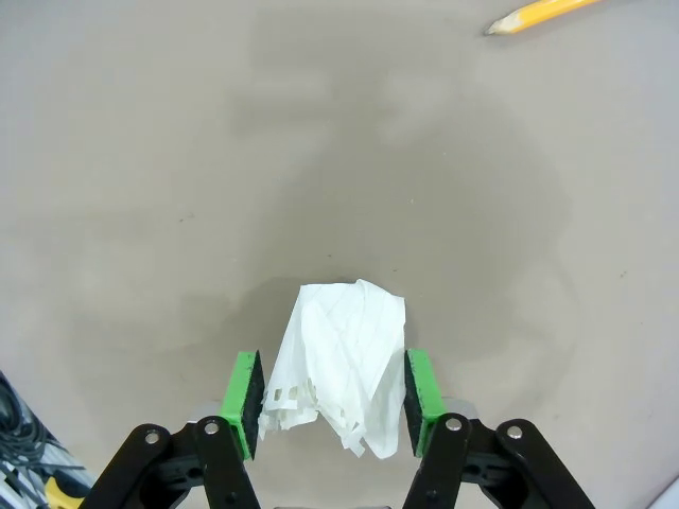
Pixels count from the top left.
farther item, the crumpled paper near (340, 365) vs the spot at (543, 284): spot at (543, 284)
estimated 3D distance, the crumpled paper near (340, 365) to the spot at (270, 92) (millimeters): 98
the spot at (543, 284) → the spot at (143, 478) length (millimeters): 162
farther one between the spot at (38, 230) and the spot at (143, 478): spot at (38, 230)
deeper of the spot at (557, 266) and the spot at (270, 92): spot at (557, 266)
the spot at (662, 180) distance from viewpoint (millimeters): 130
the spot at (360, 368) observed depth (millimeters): 128
